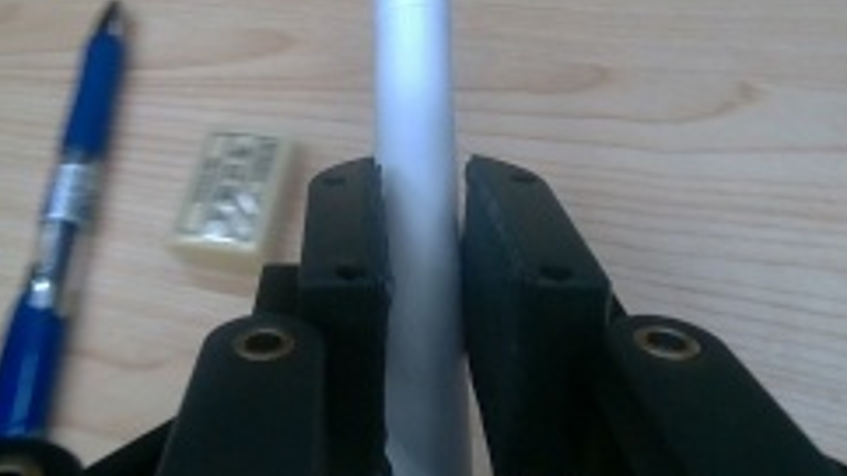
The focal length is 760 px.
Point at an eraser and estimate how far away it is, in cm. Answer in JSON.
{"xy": [225, 229], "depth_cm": 16.8}
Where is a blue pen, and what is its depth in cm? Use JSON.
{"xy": [19, 397], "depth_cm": 16.0}
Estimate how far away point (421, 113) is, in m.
0.116
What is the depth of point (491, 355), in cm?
8.5
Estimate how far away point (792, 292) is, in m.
0.156
